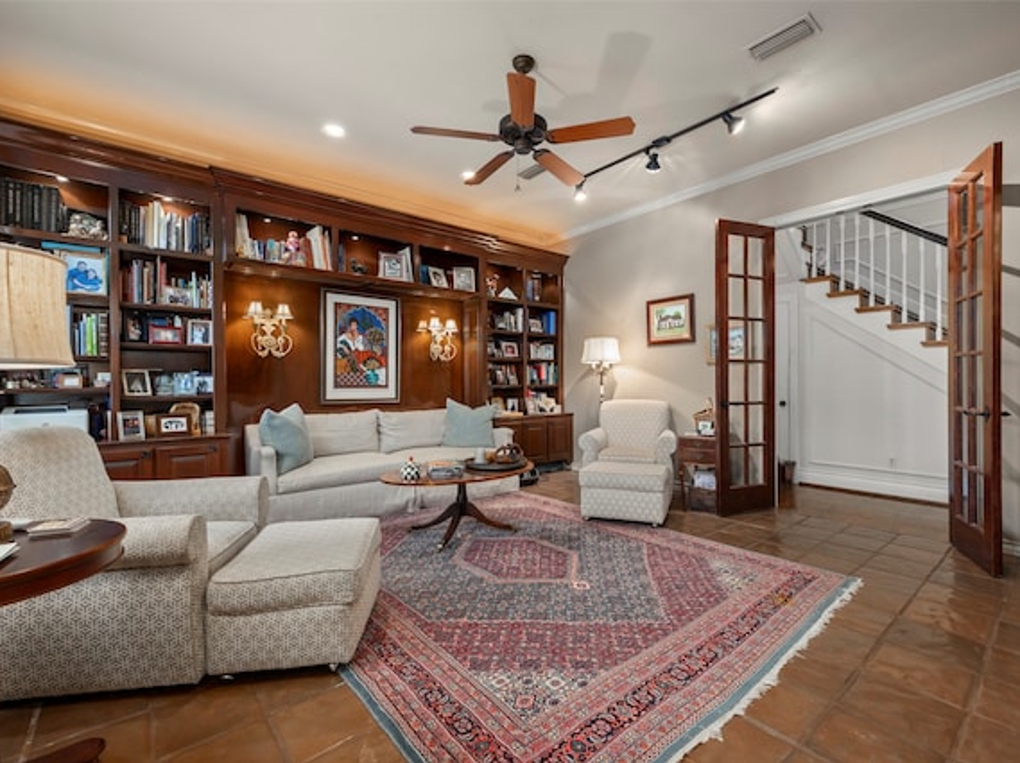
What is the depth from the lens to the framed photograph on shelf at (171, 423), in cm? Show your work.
Opposite edges: (156, 425), (190, 425)
True size across the view ~ 25.1 cm
Size in pixels = 190 - 156 = 34 px
Focal length ~ 470 px
Depth = focal length * true size / size in pixels = 470 * 25.1 / 34 = 347.0 cm
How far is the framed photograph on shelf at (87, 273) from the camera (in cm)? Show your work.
Opposite edges: (66, 272), (106, 272)
True size across the view ~ 27.6 cm
Size in pixels = 106 - 66 = 40 px
Depth = focal length * true size / size in pixels = 470 * 27.6 / 40 = 324.3 cm
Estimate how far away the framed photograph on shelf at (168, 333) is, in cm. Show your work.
Opposite edges: (148, 334), (183, 335)
True size across the view ~ 26.6 cm
Size in pixels = sqrt((183 - 148)**2 + (335 - 334)**2) = 35 px
Depth = focal length * true size / size in pixels = 470 * 26.6 / 35 = 357.2 cm
